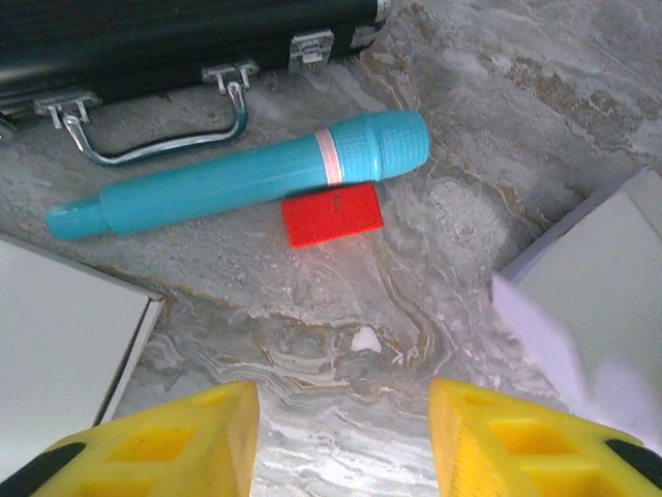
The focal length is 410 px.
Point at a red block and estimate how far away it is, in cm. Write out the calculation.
Pixel: (331, 214)
Edge pixels: (284, 226), (379, 203)
Apparent span = sqrt((379 - 284)**2 + (226 - 203)**2) = 98 px
Physical span ~ 6.1 cm
Distance = focal length * physical span / apparent span = 410 * 6.1 / 98 = 25.5 cm
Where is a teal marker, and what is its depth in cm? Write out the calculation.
Pixel: (249, 176)
Edge pixels: (46, 216), (429, 135)
Apparent span = sqrt((429 - 46)**2 + (216 - 135)**2) = 391 px
Physical span ~ 23.3 cm
Distance = focal length * physical span / apparent span = 410 * 23.3 / 391 = 24.4 cm
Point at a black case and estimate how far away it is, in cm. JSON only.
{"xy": [156, 42], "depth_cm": 21.1}
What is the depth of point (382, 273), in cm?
28.8
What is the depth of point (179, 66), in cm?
22.9
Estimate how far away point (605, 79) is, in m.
0.33
